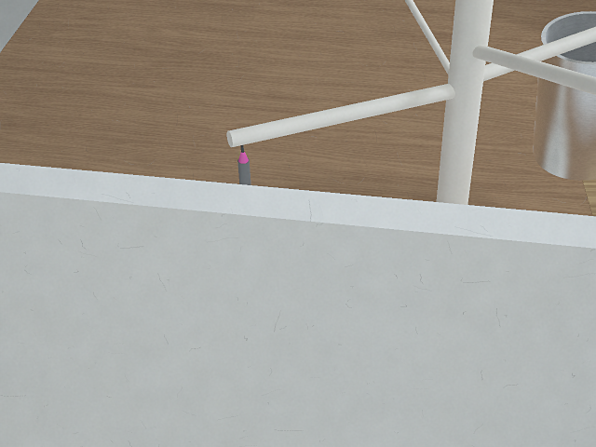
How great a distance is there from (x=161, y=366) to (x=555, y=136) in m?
0.393

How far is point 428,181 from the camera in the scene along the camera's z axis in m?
0.891

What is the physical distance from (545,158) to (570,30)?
0.332 feet

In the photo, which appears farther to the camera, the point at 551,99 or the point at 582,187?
the point at 582,187

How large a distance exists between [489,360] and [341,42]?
2.247ft

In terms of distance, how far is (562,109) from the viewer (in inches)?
28.39

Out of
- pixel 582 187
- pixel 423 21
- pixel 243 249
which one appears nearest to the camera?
pixel 243 249

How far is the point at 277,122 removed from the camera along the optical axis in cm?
62.3

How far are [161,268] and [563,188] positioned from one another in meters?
0.536

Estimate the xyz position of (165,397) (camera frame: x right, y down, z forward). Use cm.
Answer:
(-7.0, 9.2, 50.9)

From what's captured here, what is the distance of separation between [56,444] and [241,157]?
21.2 cm

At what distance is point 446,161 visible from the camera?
2.324 feet

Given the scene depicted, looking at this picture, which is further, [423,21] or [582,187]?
[582,187]

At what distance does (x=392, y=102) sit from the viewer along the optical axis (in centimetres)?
65.0

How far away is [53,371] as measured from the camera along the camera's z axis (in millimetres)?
510

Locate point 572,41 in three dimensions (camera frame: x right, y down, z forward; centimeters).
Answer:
(19.6, -13.0, 68.6)

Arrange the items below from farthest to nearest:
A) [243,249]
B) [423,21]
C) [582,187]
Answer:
[582,187]
[423,21]
[243,249]

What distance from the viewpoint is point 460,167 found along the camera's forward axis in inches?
27.82

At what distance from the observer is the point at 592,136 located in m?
0.727

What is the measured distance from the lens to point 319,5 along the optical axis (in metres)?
1.140

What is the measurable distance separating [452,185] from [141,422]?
1.018 ft

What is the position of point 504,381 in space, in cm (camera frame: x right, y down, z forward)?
(9.8, 7.5, 45.5)
